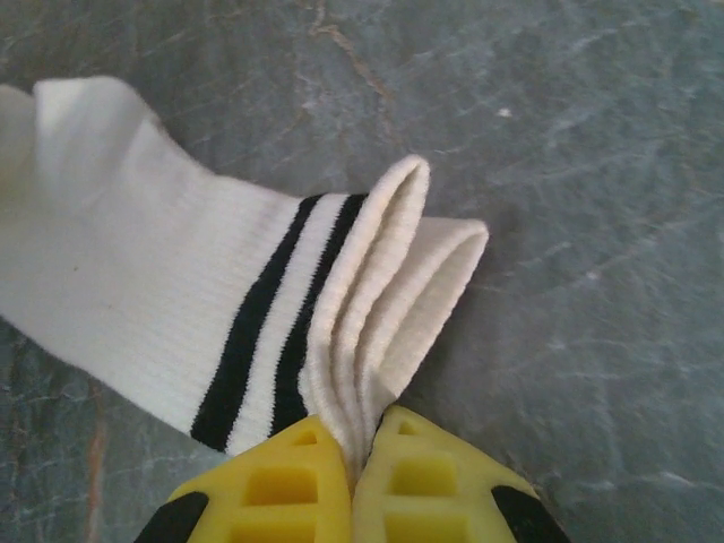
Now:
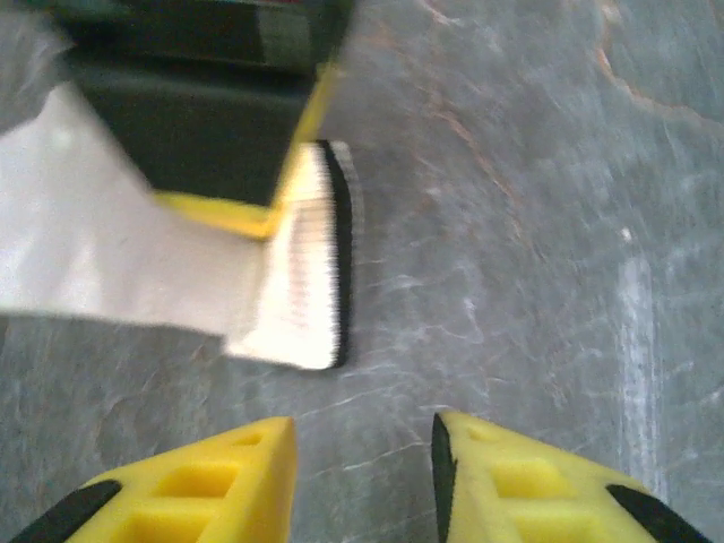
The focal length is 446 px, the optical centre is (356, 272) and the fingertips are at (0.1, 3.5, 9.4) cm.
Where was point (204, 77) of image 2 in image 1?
out of view
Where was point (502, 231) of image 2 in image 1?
[372, 132]
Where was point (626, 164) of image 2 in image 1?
[511, 41]
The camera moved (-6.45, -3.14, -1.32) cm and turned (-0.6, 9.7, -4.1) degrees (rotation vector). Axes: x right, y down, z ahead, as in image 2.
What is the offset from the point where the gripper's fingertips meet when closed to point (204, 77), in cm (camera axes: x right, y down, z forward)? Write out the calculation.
Same point in image 1: out of view, so can't triangulate
Estimated depth ≈ 9.4 cm
Right of the camera = (x - centre x) * depth / focal length = (204 - 356) * 9.4 / 446 = -3.2 cm
Down from the camera = (y - centre y) * depth / focal length = (77 - 272) * 9.4 / 446 = -4.1 cm
Offset = (right, down, depth) - fingertips = (-3.2, -4.1, 9.4) - (0.1, 3.5, 9.4) = (-3.3, -7.6, 0.0) cm
Would the fingertips close on that exact spot? no
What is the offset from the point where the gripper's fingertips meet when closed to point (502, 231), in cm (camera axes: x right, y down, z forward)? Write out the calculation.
Same point in image 1: (372, 132)
Lens distortion: small
Corrected for the turn = (372, 132) rotated by (0.6, -9.7, 4.1) degrees = (306, 125)
Disparity in x = 306 - 502 = -196 px
Pixels from centre = 306 - 356 = -50 px
Depth = (focal length * move right - pixels from centre * move ahead) / disparity = (446 * (-6.45) - (-50) * (-1.32)) / (-196) = (-2876.7 - 66) / (-196) = -2942.7 / (-196) = 15.0 cm
Right of the camera = (x - centre x) * depth / focal length = (502 - 356) * 15.0 / 446 = 4.9 cm
Down from the camera = (y - centre y) * depth / focal length = (231 - 272) * 15.0 / 446 = -1.4 cm
Offset = (right, down, depth) - fingertips = (4.9, -1.4, 15.0) - (0.1, 3.5, 9.4) = (4.8, -4.9, 5.6) cm
Would the fingertips close on that exact spot? no
